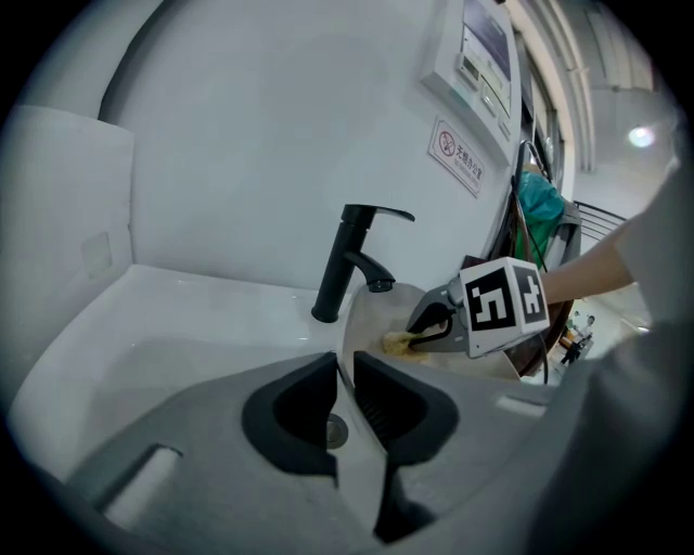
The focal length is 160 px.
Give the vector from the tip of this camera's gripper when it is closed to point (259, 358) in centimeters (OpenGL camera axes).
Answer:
(-10.8, -4.3, -5.5)

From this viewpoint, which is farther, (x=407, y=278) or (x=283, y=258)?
(x=407, y=278)

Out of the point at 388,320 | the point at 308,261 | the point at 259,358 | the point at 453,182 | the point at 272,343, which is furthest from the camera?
the point at 453,182

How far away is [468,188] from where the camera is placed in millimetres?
381

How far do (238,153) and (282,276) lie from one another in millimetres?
226

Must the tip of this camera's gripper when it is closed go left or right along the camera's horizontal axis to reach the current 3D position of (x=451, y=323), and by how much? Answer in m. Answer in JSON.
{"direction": "right", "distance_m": 0.138}

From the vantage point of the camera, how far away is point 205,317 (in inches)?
6.79

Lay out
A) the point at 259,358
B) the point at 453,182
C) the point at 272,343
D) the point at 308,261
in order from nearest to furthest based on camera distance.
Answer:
the point at 259,358 → the point at 272,343 → the point at 308,261 → the point at 453,182

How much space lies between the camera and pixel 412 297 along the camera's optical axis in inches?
10.96

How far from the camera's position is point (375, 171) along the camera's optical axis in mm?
284

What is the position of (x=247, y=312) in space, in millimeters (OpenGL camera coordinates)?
(-140, -54, -210)

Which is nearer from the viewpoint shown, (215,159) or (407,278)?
(215,159)

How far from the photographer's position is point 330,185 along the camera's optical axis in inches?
10.51

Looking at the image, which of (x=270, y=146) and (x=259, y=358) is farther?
(x=270, y=146)

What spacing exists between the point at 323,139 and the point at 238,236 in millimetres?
221

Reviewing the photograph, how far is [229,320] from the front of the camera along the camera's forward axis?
18.7cm

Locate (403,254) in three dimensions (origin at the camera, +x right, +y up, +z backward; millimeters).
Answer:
(139, 51, -382)

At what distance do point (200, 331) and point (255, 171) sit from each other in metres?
0.242

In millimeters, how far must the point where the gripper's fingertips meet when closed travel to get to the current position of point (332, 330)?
138

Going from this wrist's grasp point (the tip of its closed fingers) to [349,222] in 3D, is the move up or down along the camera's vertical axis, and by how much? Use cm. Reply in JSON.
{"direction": "up", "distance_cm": 12.0}

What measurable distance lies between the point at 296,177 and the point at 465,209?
468 mm

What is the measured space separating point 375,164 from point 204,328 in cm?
38.1

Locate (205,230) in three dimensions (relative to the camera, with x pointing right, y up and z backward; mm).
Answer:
(-233, 74, -217)

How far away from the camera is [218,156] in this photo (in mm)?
183

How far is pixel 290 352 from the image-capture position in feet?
0.615

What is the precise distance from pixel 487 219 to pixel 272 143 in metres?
0.666

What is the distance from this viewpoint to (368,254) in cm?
34.7
